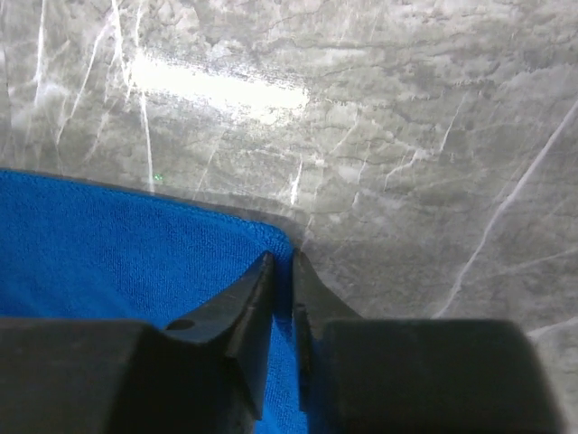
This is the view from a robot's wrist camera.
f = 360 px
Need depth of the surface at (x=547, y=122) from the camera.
12 cm
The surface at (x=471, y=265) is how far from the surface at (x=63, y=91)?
19 cm
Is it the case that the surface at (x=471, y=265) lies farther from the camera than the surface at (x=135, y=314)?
No
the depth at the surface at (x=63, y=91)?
15 cm
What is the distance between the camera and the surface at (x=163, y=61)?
14 cm
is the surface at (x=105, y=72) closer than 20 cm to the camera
Yes
